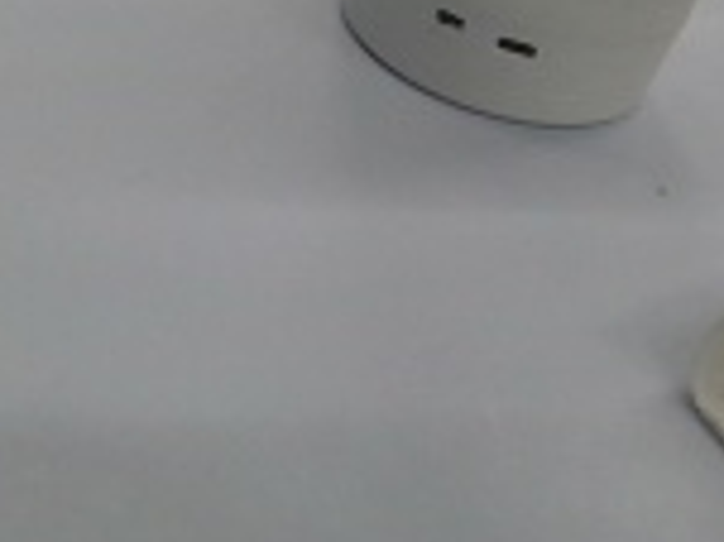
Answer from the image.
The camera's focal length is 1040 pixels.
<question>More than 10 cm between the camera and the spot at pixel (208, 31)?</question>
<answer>yes</answer>
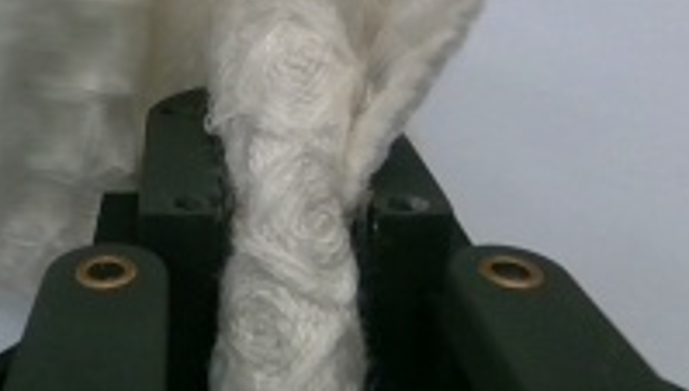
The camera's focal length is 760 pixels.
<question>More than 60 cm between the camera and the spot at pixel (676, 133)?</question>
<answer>no</answer>
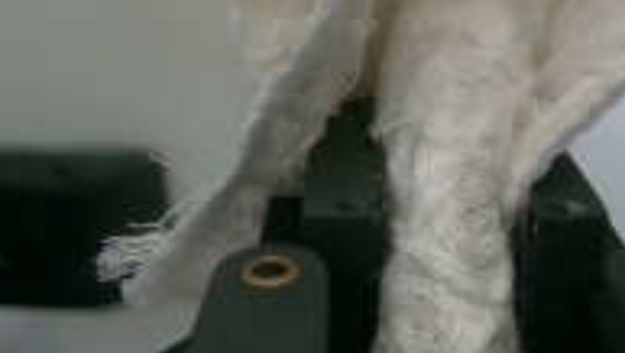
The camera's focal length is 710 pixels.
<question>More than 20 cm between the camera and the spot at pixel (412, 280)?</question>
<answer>no</answer>
